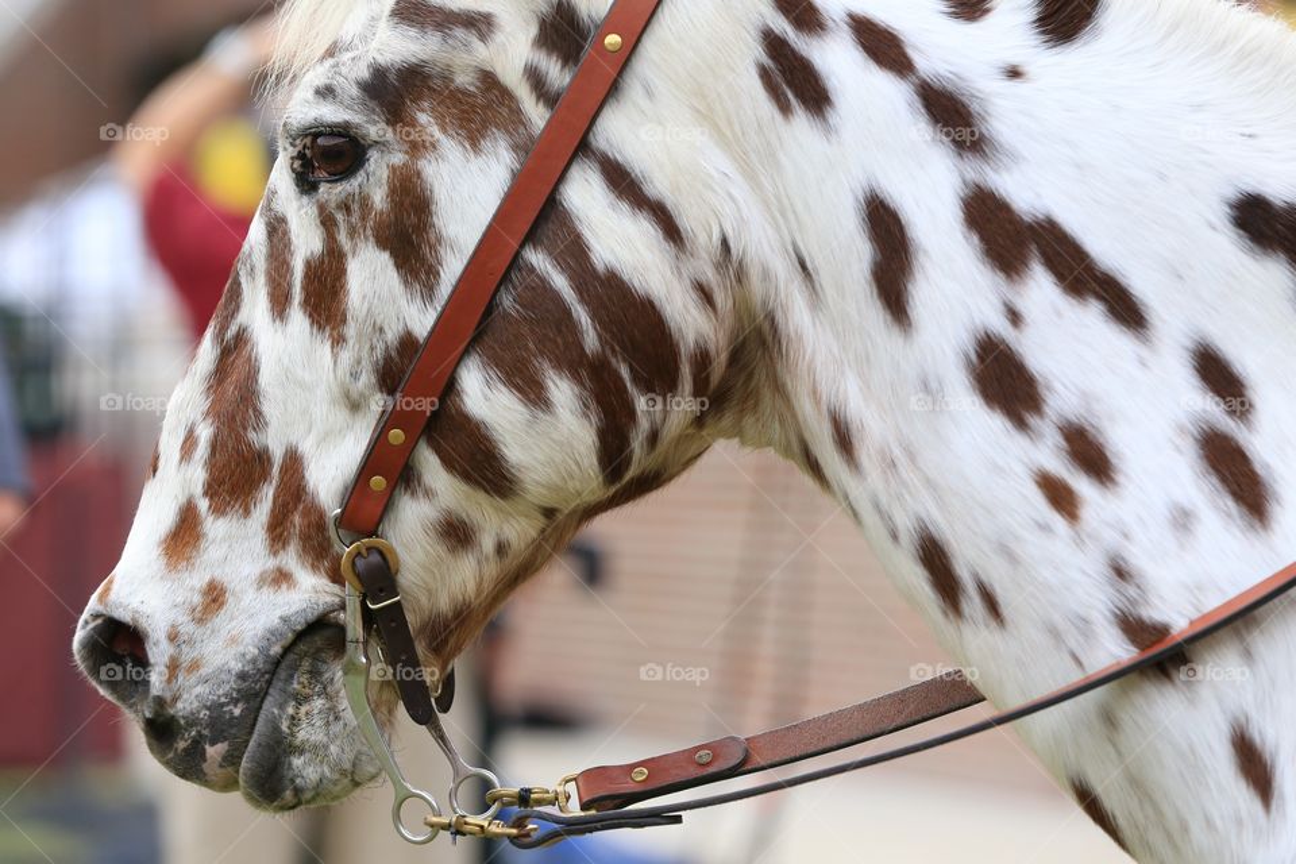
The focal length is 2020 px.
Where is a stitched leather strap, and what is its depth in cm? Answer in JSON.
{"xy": [778, 744], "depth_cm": 124.0}
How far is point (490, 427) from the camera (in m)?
1.194
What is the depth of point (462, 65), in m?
1.193
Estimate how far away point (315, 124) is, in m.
1.197
